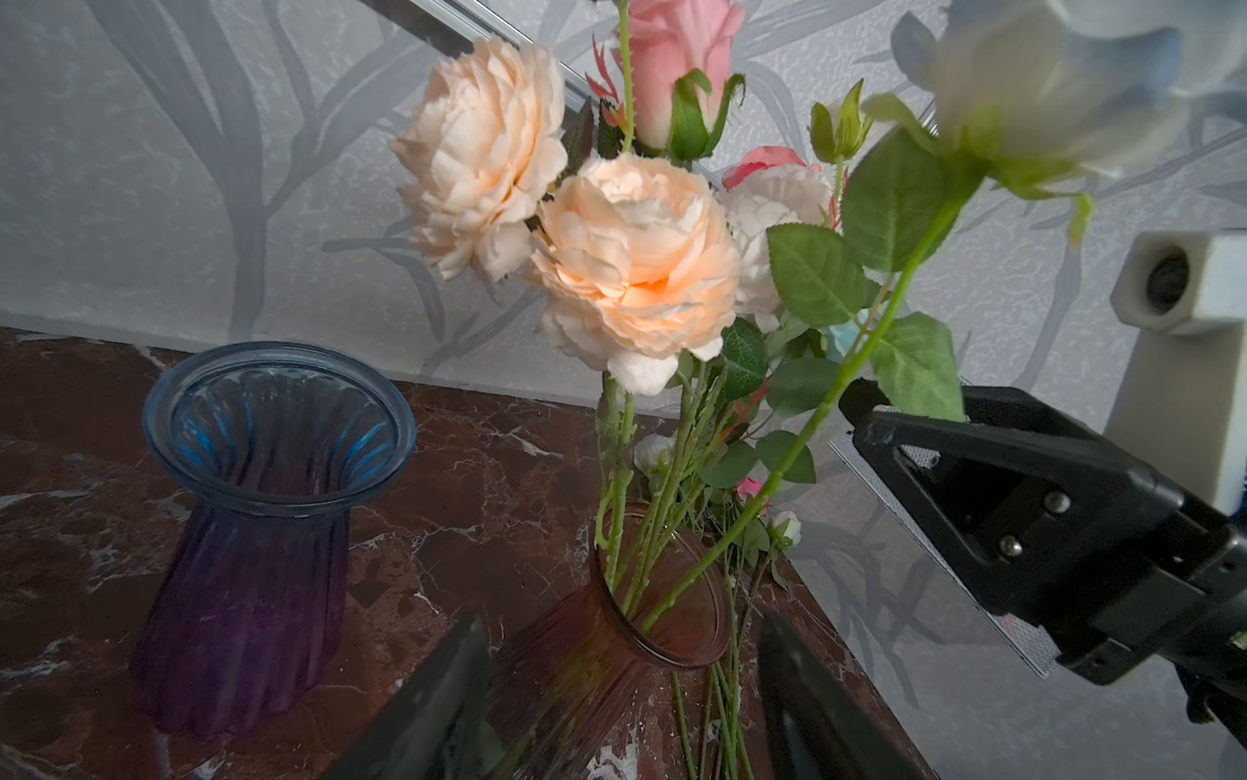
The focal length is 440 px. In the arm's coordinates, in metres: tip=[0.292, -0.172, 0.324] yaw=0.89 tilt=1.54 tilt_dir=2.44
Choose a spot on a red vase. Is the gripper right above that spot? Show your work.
Red vase: pixel (578, 670)
Going straight down, the gripper lands: below the image
Gap right in the image ~ 0.071 m
Gap up in the image ~ 0.099 m
Image right, in the arm's axes = (cos(yaw), sin(yaw)) = (cos(0.89), sin(0.89)) = (0.629, 0.777)
Image up, in the arm's axes = (-sin(yaw), cos(yaw)) = (-0.777, 0.629)
Move = gap right * image right + gap up * image up = 0.071 * (0.629, 0.777) + 0.099 * (-0.777, 0.629) = (-0.032, 0.117) m
Goal = tip + move = (0.292, -0.172) + (-0.032, 0.117) = (0.260, -0.055) m
Distance to move = sqrt((-0.032)**2 + 0.117**2) = 0.121 m
Lined up (within 0.02 m)? 0.121 >= 0.02, so no
